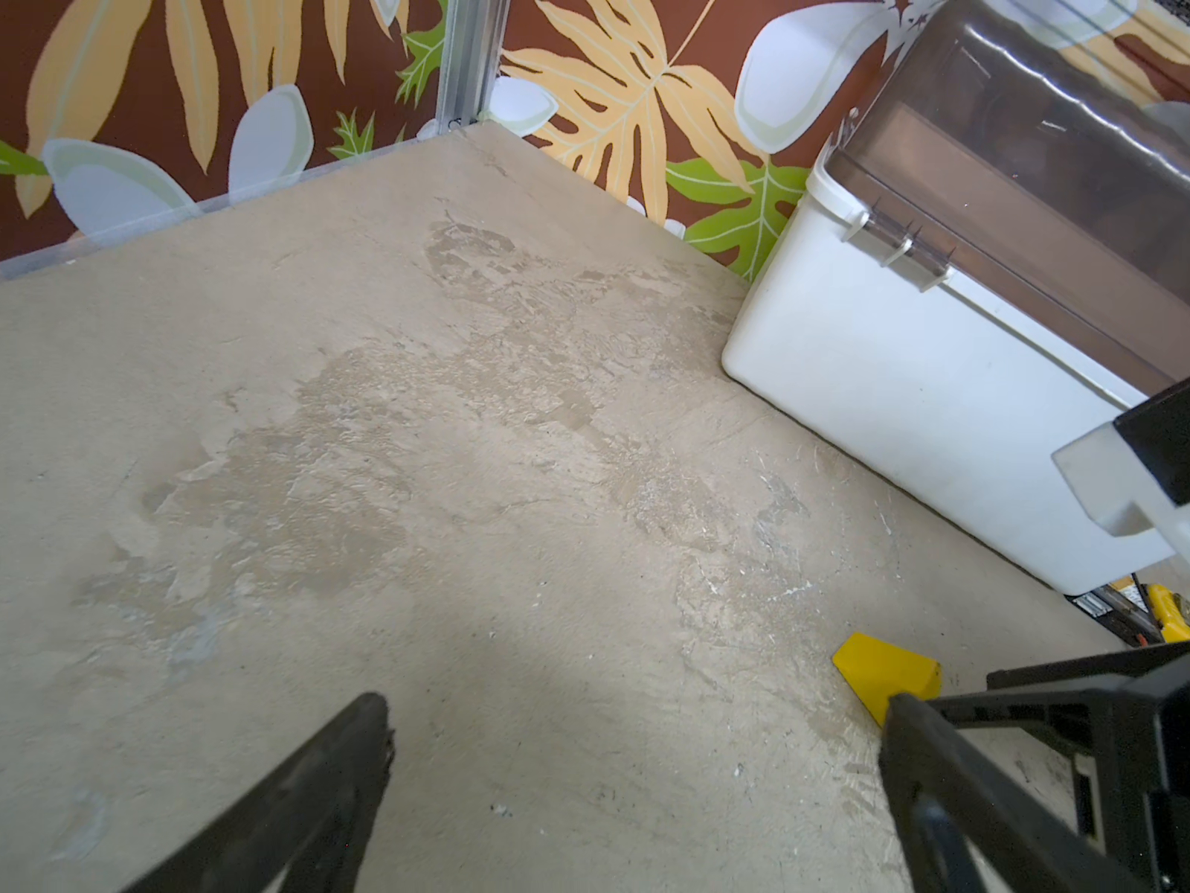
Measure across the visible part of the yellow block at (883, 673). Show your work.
Actual span: about 3.4 cm
Opposite edges: (856, 694), (912, 652)
Span in pixels = sqrt((912 - 856)^2 + (694 - 652)^2) = 70 px
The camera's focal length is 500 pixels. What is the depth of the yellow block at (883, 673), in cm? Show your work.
Distance = focal length * actual span / span in pixels = 500 * 3.4 / 70 = 24.3 cm
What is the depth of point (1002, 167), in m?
0.249
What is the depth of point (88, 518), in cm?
16.3
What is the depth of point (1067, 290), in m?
0.264
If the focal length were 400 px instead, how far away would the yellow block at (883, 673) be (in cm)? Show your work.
Distance = focal length * actual span / span in pixels = 400 * 3.4 / 70 = 19.4 cm
